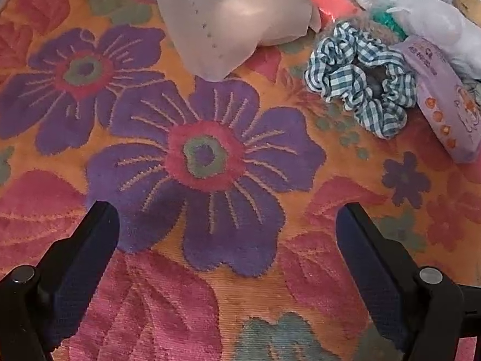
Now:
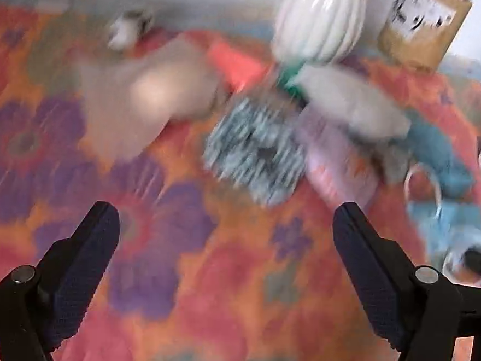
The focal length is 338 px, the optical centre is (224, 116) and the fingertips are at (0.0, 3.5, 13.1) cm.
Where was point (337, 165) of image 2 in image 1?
[448, 98]
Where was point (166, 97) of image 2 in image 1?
[257, 18]
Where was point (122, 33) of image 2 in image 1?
out of view
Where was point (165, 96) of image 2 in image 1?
[255, 17]
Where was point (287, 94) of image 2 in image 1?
[386, 27]
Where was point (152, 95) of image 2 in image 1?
[241, 16]
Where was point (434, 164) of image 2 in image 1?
out of view
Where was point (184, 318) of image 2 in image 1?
[287, 270]
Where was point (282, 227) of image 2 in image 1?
[396, 165]
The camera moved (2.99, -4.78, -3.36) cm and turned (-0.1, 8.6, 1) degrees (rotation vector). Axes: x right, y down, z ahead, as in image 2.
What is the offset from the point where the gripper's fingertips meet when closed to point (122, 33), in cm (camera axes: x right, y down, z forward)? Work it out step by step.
In image 1: out of view, so can't triangulate
Estimated depth ≈ 28.5 cm
Right of the camera ≈ -9.1 cm
Down from the camera ≈ -7.4 cm
Offset = (right, down, depth) - fingertips = (-9.1, -7.4, 28.5) - (0.0, 3.5, 13.1) = (-9.1, -10.9, 15.4) cm
Between the fingers? no
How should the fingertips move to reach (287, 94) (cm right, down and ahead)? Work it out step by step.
In image 1: (386, 27)
Lens distortion: too large to triangulate
Estimated depth ≈ 25.6 cm
Right of the camera = (x - centre x) · depth / focal length = (287 - 224) · 25.6 / 338 = 4.8 cm
Down from the camera = (y - centre y) · depth / focal length = (94 - 116) · 25.6 / 338 = -1.7 cm
Offset = (right, down, depth) - fingertips = (4.8, -1.7, 25.6) - (0.0, 3.5, 13.1) = (4.8, -5.2, 12.5) cm
Between the fingers? no
